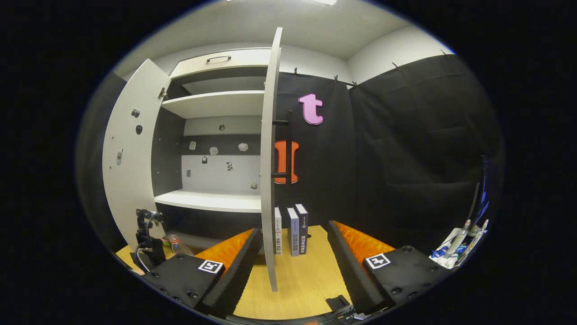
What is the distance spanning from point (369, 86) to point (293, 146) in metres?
0.92

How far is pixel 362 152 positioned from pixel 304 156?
0.48 m

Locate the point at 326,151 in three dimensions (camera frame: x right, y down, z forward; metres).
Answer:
(0.284, -0.122, 1.078)

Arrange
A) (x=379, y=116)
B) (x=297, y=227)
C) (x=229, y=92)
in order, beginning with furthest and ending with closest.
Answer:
(x=379, y=116)
(x=297, y=227)
(x=229, y=92)

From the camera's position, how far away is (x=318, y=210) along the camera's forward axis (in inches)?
41.72

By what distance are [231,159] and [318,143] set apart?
2.147 ft

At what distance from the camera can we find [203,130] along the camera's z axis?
70.2 centimetres

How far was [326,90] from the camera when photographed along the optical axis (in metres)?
1.10

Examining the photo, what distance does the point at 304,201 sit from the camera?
1.05 meters

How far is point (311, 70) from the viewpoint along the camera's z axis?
1.23 metres

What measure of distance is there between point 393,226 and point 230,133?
47.85 inches

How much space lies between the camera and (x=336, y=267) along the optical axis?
491 mm

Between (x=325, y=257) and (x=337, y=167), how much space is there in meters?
0.74

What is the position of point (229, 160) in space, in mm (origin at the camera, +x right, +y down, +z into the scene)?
(-325, -31, 734)

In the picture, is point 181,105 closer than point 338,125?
Yes

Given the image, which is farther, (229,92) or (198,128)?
(198,128)

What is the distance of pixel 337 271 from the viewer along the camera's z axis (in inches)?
18.19

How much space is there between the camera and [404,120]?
2.229 feet

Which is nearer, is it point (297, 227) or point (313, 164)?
point (297, 227)

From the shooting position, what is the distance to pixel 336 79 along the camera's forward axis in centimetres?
110.7

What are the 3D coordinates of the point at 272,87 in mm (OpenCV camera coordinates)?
(-29, -157, 221)

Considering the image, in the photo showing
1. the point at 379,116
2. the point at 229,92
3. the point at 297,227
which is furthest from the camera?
the point at 379,116

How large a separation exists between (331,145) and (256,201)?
0.79 metres
